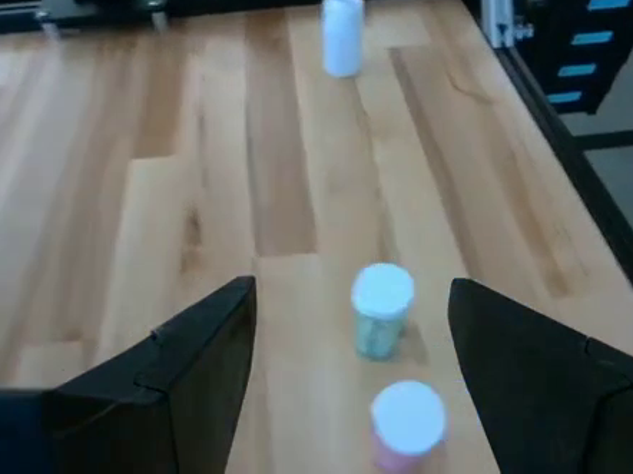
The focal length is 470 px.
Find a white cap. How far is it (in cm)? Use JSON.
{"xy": [407, 407], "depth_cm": 18.0}
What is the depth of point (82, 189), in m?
0.336
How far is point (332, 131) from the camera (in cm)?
36.4
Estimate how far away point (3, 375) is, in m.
0.254
